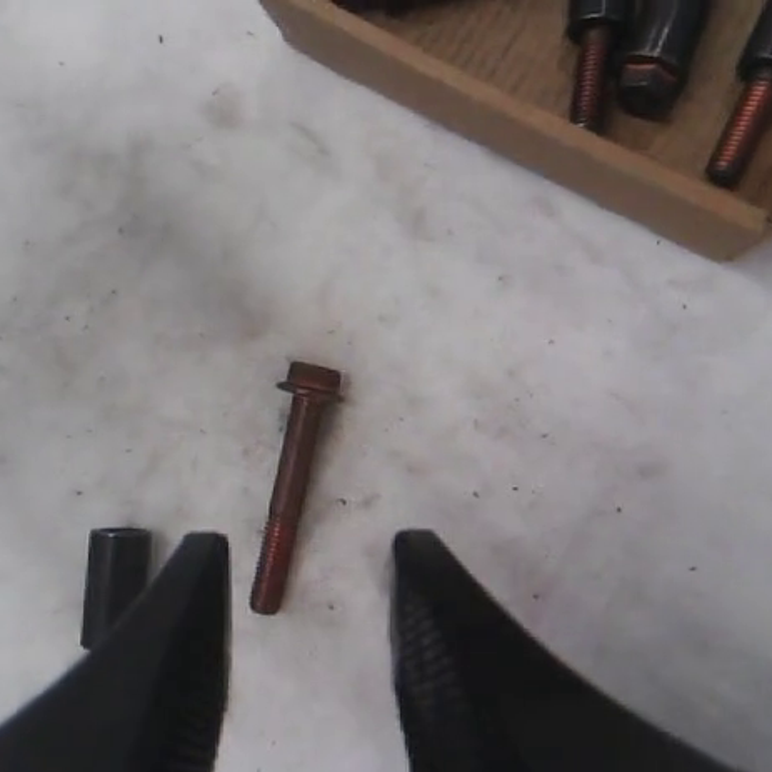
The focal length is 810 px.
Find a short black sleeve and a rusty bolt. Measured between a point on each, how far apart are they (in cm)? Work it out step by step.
Short black sleeve: pixel (114, 584), depth ≈ 23.6 cm
Rusty bolt: pixel (295, 481), depth ≈ 23.5 cm
Difference in the image plane ≈ 6.0 cm
Depth difference = 23.6 - 23.5 = 0.1 cm
Distance = √(difference in the image plane² + depth difference²) = √(6.0² + 0.1²) = 6.0 cm
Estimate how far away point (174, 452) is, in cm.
25.3
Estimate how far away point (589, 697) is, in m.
0.076
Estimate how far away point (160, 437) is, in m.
0.254
